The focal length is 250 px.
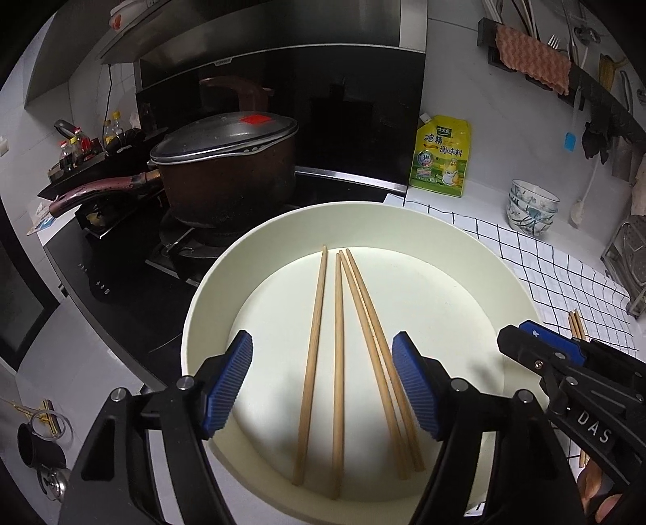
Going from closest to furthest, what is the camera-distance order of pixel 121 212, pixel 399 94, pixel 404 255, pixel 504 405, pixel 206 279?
1. pixel 504 405
2. pixel 206 279
3. pixel 404 255
4. pixel 399 94
5. pixel 121 212

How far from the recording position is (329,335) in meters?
0.210

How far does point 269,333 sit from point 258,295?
0.046 meters

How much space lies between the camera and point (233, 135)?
0.208 meters

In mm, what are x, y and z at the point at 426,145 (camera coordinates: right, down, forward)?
(218, -266, 442)

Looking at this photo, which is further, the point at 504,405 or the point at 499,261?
the point at 499,261

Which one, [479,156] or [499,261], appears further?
[479,156]

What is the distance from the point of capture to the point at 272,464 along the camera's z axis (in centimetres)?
12.9

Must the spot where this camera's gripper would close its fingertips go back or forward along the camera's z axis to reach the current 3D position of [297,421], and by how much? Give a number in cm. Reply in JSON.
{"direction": "forward", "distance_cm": 2.5}

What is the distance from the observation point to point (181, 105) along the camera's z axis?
0.501 m

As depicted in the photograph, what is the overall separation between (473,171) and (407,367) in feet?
1.772

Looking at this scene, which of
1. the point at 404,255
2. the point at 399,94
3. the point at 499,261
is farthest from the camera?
the point at 399,94

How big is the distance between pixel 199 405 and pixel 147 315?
0.803 feet

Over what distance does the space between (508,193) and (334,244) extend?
475 mm

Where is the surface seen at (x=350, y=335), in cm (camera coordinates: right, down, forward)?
(2.4, 5.6, 21.1)

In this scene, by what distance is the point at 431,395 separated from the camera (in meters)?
0.070

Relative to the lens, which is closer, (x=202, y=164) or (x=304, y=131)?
(x=202, y=164)

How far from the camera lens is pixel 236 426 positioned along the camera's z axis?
0.145 metres

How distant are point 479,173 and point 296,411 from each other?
1.880 feet

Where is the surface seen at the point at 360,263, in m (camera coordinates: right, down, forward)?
(0.042, -0.009, 0.274)

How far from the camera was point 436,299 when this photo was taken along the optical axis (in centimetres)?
23.9

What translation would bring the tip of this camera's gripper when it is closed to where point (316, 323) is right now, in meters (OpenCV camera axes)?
(-0.005, 0.011, 0.082)

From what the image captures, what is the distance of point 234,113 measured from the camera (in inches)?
9.83

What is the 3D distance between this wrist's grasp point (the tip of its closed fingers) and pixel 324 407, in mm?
75

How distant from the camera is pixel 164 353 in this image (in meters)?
0.210

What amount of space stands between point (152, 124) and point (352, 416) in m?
1.271

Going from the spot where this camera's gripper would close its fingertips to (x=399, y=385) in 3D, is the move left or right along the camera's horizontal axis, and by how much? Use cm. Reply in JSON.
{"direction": "right", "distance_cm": 6.0}
